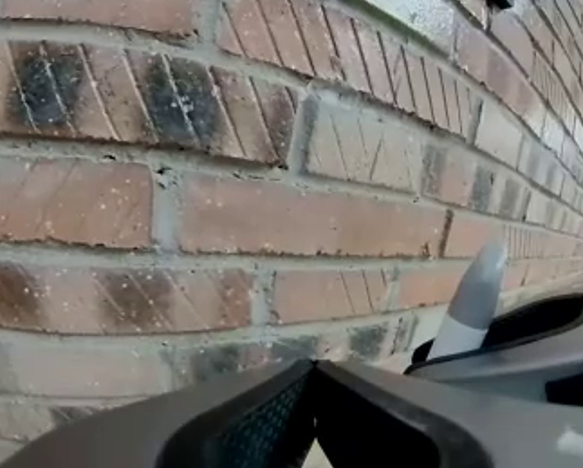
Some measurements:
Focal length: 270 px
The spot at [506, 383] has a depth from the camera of 7 centimetres.
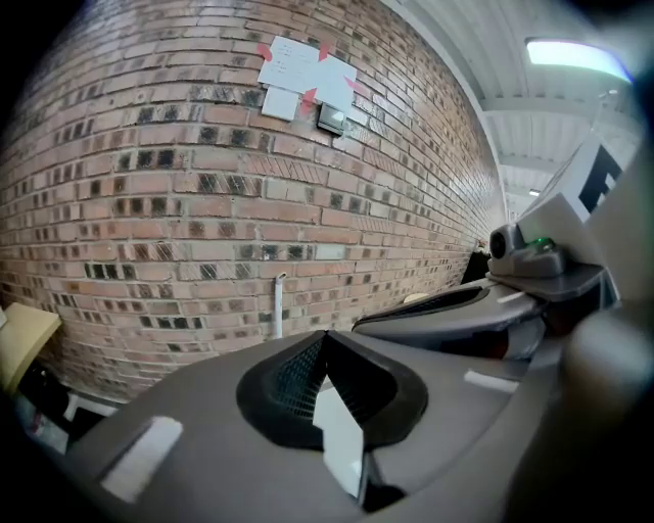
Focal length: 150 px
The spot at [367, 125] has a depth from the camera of 43 centimetres.
